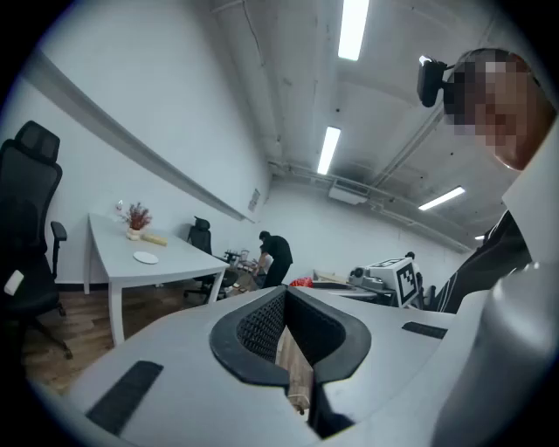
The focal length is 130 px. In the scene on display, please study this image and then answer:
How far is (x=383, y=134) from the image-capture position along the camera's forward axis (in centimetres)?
175.1

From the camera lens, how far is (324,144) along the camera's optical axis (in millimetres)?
1892

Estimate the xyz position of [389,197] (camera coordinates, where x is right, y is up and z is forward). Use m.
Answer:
(2.961, 0.683, 3.030)

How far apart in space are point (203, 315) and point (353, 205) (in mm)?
4321

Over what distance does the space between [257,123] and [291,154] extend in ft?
3.748

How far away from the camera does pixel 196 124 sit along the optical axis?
1.144 metres

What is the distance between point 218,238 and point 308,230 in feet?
7.769

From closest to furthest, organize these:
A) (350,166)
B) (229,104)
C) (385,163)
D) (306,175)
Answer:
(229,104), (385,163), (350,166), (306,175)

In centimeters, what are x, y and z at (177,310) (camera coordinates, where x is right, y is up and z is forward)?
(-116.8, -99.1, 109.1)

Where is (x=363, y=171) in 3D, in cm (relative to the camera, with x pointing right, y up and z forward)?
(204.6, 127.3, 287.1)

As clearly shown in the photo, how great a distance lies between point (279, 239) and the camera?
2.197 meters

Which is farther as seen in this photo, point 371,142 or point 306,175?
point 306,175

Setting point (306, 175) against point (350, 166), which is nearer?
point (350, 166)

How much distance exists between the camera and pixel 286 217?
3.853 meters

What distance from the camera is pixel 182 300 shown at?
1.294m

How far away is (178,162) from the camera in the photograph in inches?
45.26

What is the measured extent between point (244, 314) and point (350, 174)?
3844 mm

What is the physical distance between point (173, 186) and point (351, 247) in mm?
4105

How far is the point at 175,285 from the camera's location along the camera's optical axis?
5.043ft

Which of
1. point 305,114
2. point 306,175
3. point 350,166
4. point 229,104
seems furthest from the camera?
point 306,175

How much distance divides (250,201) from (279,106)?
6.833ft

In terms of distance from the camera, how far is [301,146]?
107.52 inches

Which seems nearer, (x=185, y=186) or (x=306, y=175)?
(x=185, y=186)
